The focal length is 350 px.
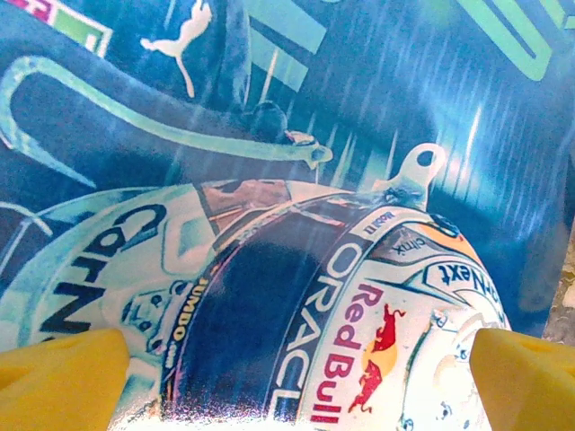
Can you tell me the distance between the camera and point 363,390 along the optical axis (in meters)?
0.128

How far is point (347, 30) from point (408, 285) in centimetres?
9.5

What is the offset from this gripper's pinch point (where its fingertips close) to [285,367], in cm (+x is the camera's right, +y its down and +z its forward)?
(-0.3, 1.4, 2.0)

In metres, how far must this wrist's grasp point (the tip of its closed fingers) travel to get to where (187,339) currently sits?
0.032

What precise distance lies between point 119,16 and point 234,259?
71mm

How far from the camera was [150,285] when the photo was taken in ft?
0.312

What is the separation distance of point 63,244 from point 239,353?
0.186 ft

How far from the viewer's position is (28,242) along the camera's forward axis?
0.082 m

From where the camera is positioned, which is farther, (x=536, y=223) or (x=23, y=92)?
(x=536, y=223)

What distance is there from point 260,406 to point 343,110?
0.100m

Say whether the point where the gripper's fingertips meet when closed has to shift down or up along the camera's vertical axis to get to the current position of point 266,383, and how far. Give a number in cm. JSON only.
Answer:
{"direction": "down", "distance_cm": 1.8}

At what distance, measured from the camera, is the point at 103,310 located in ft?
0.295

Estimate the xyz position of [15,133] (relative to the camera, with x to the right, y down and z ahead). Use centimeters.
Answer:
(-6.4, -1.9, 8.0)

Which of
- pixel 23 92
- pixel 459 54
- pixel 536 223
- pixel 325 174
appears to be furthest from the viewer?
pixel 536 223

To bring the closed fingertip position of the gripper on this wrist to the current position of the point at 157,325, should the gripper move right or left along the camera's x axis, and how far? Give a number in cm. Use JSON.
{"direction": "left", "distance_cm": 3.8}

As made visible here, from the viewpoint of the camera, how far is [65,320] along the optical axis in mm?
85

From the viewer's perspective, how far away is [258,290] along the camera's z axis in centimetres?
10.9

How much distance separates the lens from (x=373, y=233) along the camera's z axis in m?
0.129

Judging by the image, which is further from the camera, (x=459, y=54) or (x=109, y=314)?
(x=459, y=54)

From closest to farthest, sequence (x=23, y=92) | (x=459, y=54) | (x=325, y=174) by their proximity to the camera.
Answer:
1. (x=23, y=92)
2. (x=325, y=174)
3. (x=459, y=54)

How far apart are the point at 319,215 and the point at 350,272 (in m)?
0.024

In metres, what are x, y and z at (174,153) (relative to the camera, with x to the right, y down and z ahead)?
(-0.032, -0.017, 0.097)

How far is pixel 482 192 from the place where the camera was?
6.20 inches

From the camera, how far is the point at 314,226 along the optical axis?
0.385 feet

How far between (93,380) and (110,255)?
29mm

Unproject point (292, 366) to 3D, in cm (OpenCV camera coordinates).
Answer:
(0.0, 4.9, 11.4)

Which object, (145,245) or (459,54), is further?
(459,54)
